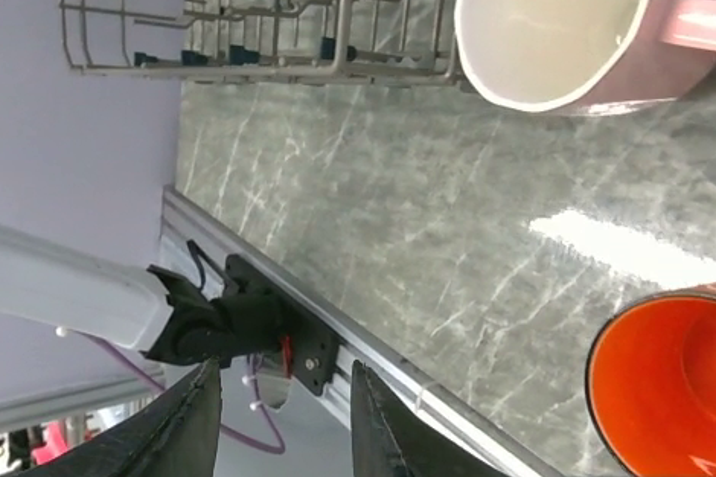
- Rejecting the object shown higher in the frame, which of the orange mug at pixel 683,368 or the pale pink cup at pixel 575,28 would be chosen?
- The orange mug.
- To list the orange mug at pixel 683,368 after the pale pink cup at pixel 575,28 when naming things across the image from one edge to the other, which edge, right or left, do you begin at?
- Left.
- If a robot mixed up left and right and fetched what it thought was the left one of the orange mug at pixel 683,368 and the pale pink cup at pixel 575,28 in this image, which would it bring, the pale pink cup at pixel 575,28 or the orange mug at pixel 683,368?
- The orange mug.
